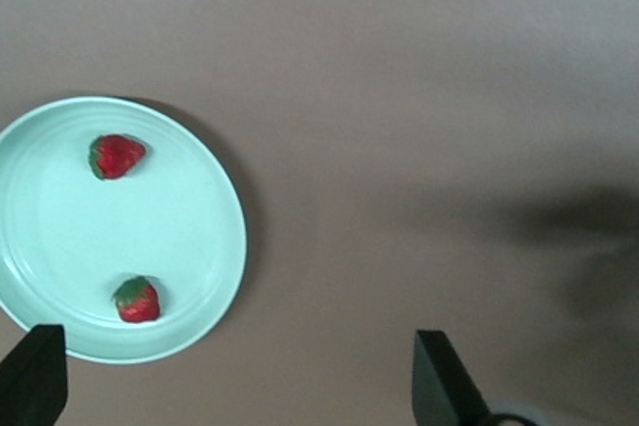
<question>What is the distance between the camera and the plate at (58, 240)? No need to be exact.</question>
<answer>I'd say 440 millimeters.</answer>
<question>What left-right shift would put the TCP in line with the plate at (58, 240)? No need to be exact.</question>
<answer>Probably 154 millimeters left.</answer>
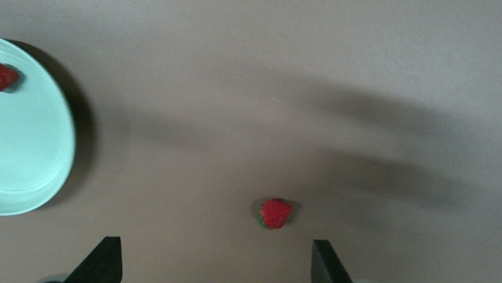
<question>What is the distance between the camera and the plate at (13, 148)? No need to be exact.</question>
<answer>I'd say 364 millimeters.</answer>
<question>What left-right shift would put the TCP in line with the berry? No need to be exact.</question>
<answer>Probably 50 millimeters right.</answer>
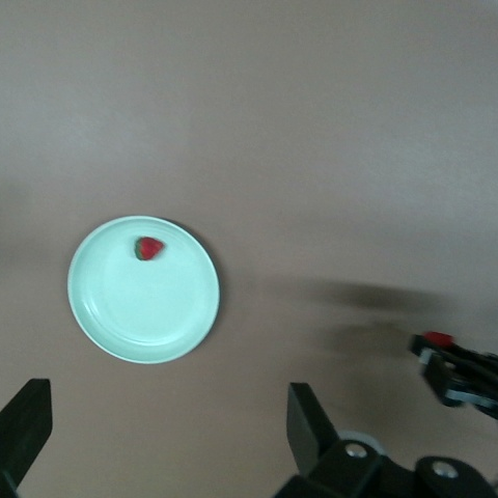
<question>What is the distance between the camera and the plate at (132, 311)? No need to be exact.</question>
<answer>I'd say 552 millimeters.</answer>
<question>What left-right shift would put the TCP in line with the strawberry? No need to be exact.</question>
<answer>Probably 48 millimeters left.</answer>
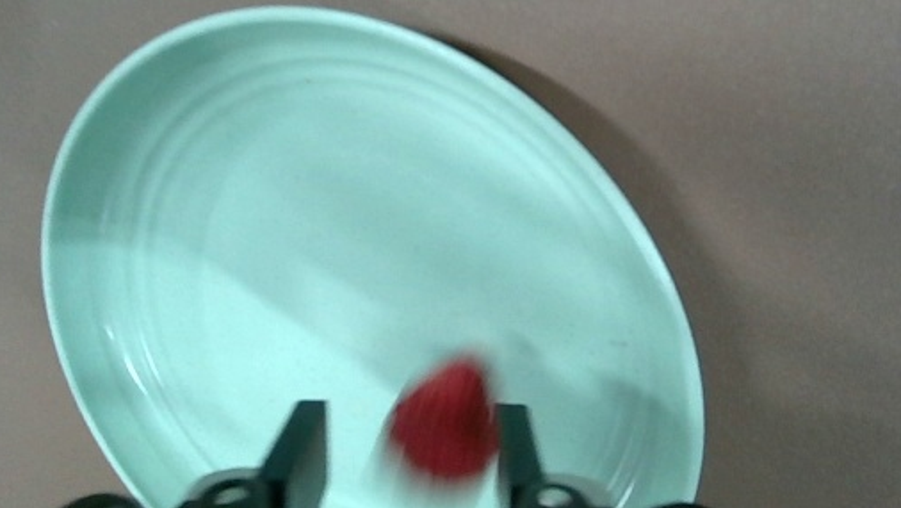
<question>What is the distance between the camera and the pale green plate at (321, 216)? No need to be exact.</question>
<answer>I'd say 200 millimeters.</answer>
<question>What left-right shift would put the TCP in line with the blurred red strawberry? No need to be exact.</question>
<answer>Probably 8 millimeters right.</answer>
